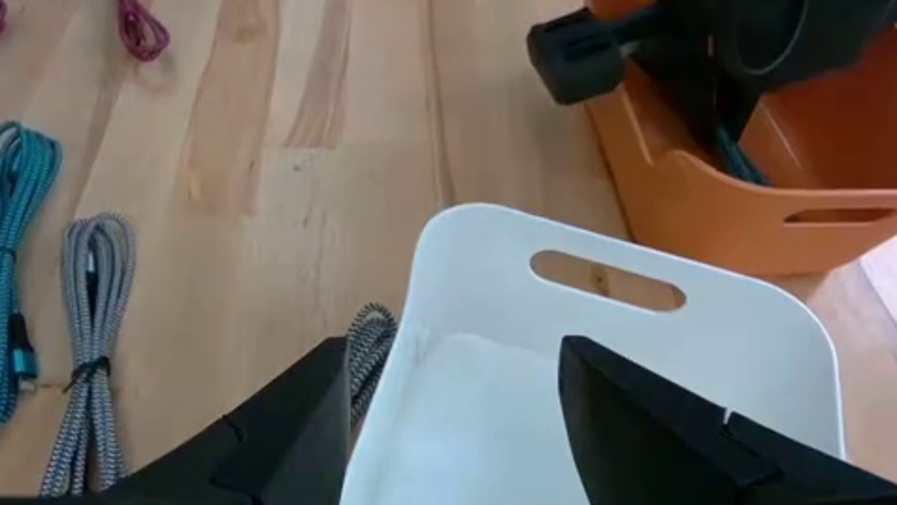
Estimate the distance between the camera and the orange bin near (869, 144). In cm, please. around 31 centimetres
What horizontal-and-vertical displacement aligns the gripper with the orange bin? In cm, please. right: 22 centimetres, up: 0 centimetres
